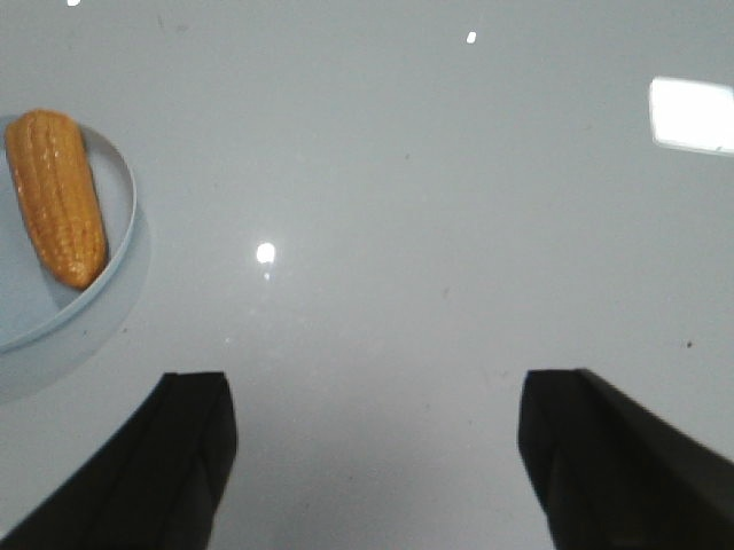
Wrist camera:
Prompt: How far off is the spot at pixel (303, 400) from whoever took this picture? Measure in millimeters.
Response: Approximately 331 millimeters.

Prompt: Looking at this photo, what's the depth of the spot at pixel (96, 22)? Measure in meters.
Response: Approximately 0.496 meters.

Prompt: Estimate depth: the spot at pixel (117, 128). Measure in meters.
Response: Approximately 0.435 meters.

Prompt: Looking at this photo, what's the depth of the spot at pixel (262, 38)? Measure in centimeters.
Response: Approximately 49.1 centimeters.

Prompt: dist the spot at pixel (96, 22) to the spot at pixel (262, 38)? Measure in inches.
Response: Approximately 5.7 inches.

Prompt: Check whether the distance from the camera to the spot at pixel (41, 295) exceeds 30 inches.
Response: Nope.

